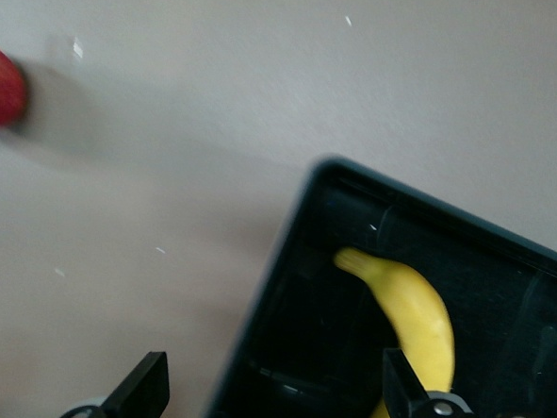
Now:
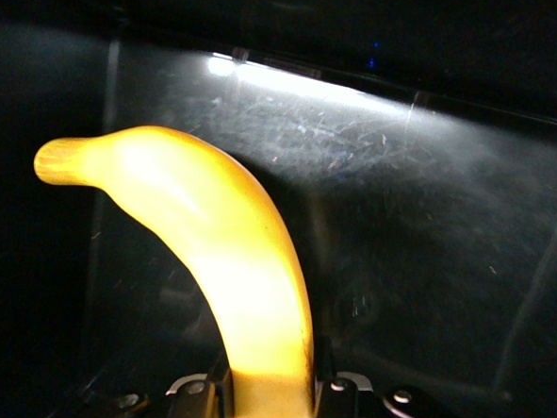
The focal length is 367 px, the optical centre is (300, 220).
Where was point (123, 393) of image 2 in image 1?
on the gripper
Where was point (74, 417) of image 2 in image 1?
on the gripper
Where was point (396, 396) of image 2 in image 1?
on the gripper
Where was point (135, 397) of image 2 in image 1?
on the gripper
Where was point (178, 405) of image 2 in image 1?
on the gripper
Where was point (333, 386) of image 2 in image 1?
on the gripper
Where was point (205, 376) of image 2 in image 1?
on the gripper
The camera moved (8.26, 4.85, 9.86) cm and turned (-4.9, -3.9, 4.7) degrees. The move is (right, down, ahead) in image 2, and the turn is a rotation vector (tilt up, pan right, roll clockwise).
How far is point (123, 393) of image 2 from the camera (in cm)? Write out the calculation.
In image 1: it moves with the camera, so can't triangulate
Estimated depth ~ 11.0 cm
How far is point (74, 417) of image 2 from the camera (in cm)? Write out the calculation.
In image 1: it moves with the camera, so can't triangulate
Estimated depth ~ 10.2 cm
